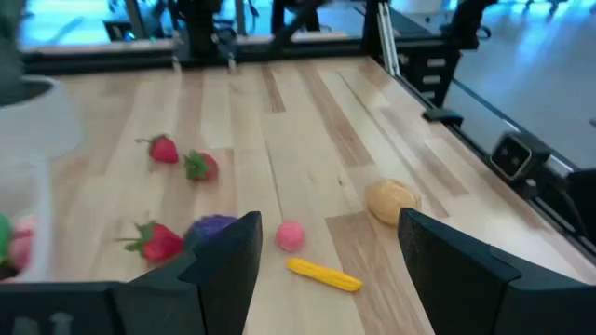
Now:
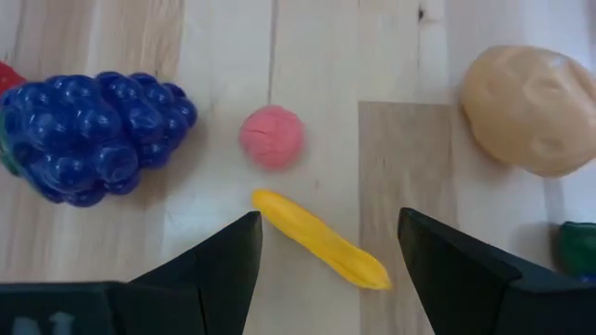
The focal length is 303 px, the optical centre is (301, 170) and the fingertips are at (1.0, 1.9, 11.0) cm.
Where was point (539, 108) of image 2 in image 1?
[392, 196]
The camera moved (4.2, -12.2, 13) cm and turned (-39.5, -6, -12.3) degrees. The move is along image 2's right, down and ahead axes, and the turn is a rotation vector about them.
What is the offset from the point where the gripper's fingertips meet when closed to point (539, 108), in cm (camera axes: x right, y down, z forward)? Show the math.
Match in image 1: (392, 196)
Lens distortion: small
With the camera's turn undone = (392, 196) rotated by (39.5, 6, 12.3) degrees = (466, -10)
Shift in y = -10 - 108 = -118 px
Pixels from centre = -10 - 170 = -180 px
Depth = (focal length * move down - pixels from centre * move ahead) / shift = (303 * (-12.2) - (-180) * 13) / (-118) = (-3696.6 - (-2340)) / (-118) = -1356.6 / (-118) = 11.5 cm
Right of the camera ≈ 9.2 cm
Down from the camera ≈ -2.4 cm
Offset = (right, down, depth) - fingertips = (9.2, -2.4, 11.5) - (1.0, 1.9, 11.0) = (8.2, -4.3, 0.5) cm
Would the fingertips close on that exact spot? no
